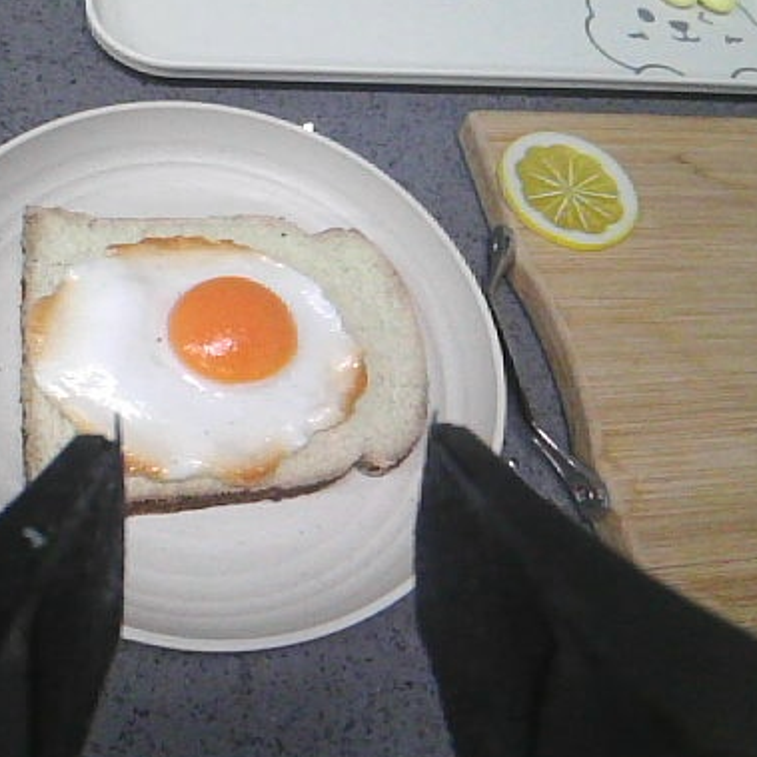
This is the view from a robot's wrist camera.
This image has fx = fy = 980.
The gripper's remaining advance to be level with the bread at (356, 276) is 22.7 cm.
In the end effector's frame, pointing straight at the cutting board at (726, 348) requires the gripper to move down.
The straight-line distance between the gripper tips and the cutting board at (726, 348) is 30.9 cm.
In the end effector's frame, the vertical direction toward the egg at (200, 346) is down.
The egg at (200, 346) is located 19.5 cm from the end effector's fingertips.
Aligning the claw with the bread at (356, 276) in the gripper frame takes 3.5 cm to the right and 5.3 cm down.
